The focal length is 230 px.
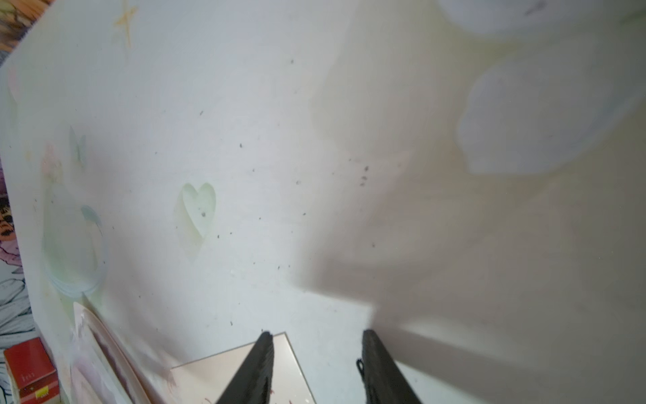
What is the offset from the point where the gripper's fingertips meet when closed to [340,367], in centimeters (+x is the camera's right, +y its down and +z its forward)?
(1.1, 2.1, 1.6)

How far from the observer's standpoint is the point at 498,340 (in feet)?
0.254

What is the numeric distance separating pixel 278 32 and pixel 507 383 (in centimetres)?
15.8

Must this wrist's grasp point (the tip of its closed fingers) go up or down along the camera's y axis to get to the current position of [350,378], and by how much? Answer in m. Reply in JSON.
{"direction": "down", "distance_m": 0.024}

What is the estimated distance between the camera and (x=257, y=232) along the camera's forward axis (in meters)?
0.126

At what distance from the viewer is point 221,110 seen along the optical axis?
0.420 ft

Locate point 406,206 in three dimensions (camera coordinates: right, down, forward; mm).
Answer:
(34, -2, 86)

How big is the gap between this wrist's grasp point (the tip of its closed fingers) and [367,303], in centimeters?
2.5

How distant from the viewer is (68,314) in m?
0.339

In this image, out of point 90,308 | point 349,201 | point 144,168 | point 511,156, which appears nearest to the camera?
point 511,156

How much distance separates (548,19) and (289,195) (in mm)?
101

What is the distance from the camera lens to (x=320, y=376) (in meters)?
0.118

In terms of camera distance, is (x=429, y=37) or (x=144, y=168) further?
(x=144, y=168)

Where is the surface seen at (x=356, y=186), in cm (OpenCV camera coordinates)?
(1.6, -1.0, 9.5)

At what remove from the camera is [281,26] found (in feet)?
0.336

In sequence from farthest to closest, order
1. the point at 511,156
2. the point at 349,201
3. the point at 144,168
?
the point at 144,168 → the point at 349,201 → the point at 511,156

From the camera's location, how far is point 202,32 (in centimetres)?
12.8

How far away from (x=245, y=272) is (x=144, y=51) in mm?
161

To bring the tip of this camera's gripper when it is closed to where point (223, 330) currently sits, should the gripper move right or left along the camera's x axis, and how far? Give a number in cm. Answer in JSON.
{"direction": "left", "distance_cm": 6.4}

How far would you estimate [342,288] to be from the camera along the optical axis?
0.343ft

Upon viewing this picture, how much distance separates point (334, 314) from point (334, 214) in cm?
4.5

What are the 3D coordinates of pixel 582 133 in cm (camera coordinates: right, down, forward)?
(7.2, -2.0, 6.2)

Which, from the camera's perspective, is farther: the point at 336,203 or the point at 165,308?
the point at 165,308

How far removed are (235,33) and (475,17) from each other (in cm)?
10.6

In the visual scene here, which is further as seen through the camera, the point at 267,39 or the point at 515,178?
the point at 267,39

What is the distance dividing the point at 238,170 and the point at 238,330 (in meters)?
0.095

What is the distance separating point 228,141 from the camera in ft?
0.421
